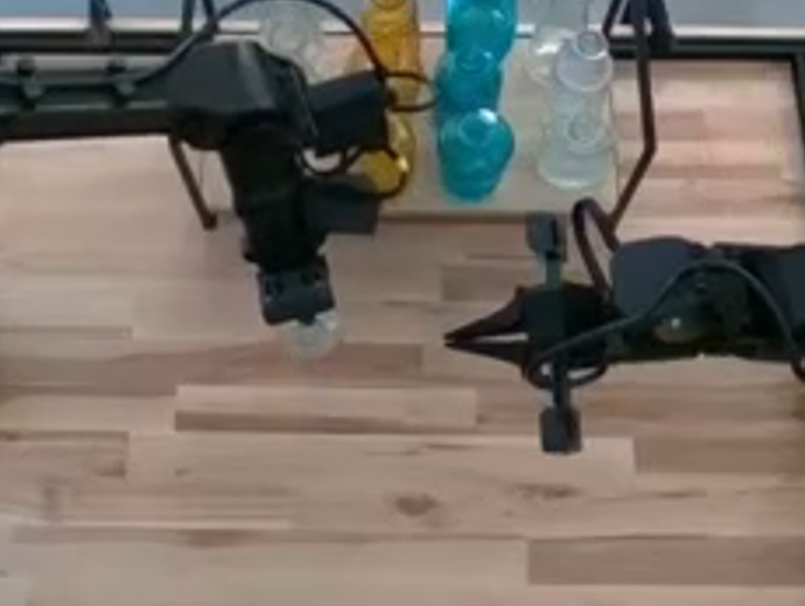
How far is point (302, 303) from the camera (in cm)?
85.1
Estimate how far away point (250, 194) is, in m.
0.87
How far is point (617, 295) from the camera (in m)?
0.82
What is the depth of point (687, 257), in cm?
73.8
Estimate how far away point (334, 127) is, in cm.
85.1
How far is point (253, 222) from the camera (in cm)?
88.9
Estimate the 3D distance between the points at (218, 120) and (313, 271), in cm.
15.7
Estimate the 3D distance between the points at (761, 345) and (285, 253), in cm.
36.7
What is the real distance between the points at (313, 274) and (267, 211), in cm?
6.3
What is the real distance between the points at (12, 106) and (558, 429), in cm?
43.9
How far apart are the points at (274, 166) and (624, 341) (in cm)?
29.2
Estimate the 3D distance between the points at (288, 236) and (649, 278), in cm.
29.5
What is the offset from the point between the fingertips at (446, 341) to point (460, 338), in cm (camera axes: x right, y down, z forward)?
1.0, -0.4, -1.2
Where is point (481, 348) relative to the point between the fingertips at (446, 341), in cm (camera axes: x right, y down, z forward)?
2.6, 0.3, -2.2
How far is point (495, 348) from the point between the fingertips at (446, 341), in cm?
4.6
